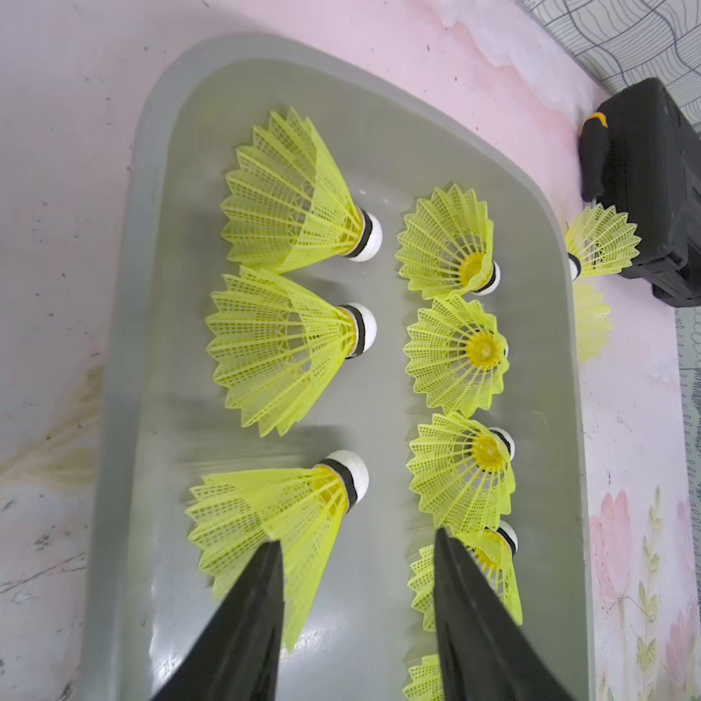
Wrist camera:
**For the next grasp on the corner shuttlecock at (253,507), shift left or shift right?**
left

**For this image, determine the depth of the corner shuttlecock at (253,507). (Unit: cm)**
15.8 centimeters

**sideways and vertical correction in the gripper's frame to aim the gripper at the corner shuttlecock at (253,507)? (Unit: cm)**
left 4.3 centimeters, then down 3.9 centimeters

